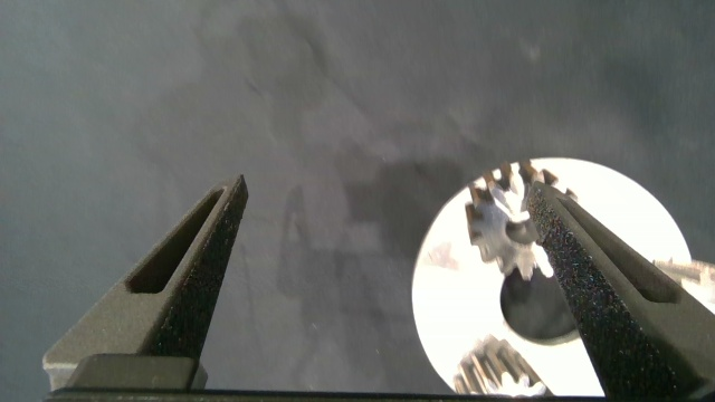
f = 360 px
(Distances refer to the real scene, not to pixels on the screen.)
Measured point to point, point (344, 314) and point (327, 118) are 10 cm apart.
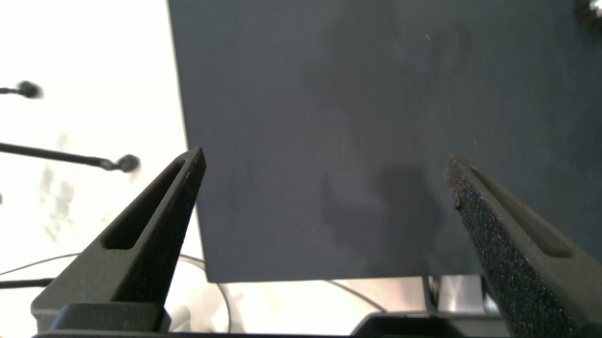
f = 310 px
Measured point to point, point (55, 288) and point (398, 82) are 34 cm apart.
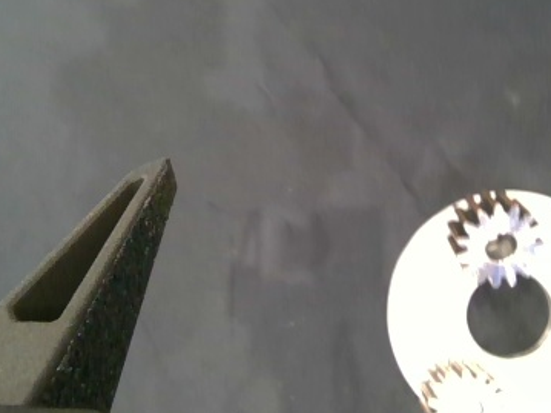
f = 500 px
Measured point to point, point (200, 223) and point (48, 89) are 12 cm apart.
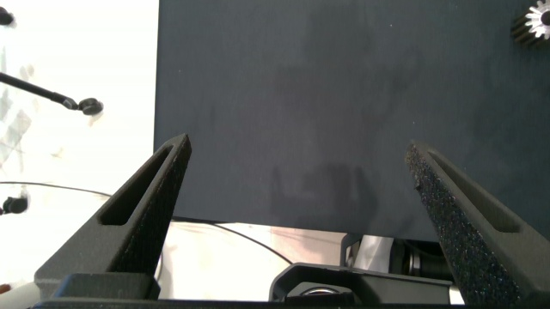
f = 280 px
Measured point to point, point (244, 201) and point (212, 144) are 9 cm apart.
